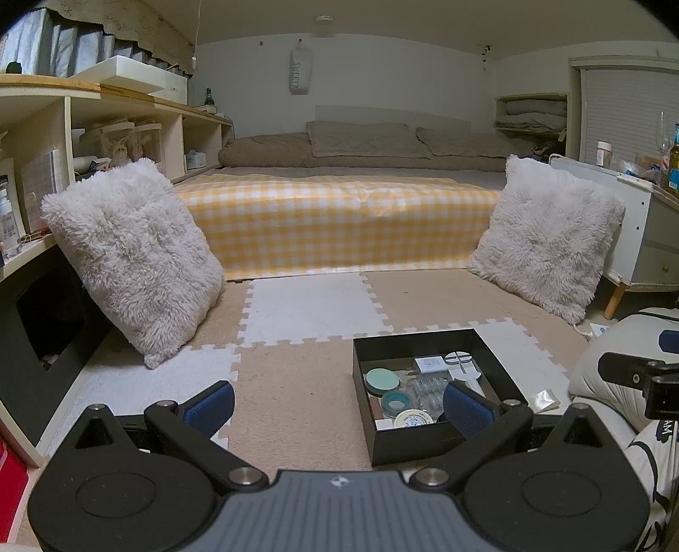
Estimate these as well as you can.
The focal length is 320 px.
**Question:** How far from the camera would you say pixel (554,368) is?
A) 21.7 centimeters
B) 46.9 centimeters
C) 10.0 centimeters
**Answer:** B

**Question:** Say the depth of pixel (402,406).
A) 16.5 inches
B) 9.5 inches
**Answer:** A

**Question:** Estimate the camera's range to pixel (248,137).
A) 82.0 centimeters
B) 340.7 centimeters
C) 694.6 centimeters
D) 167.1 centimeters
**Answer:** D

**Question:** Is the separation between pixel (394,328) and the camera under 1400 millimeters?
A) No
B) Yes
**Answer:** B

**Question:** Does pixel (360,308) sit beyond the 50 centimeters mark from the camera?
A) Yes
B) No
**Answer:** A

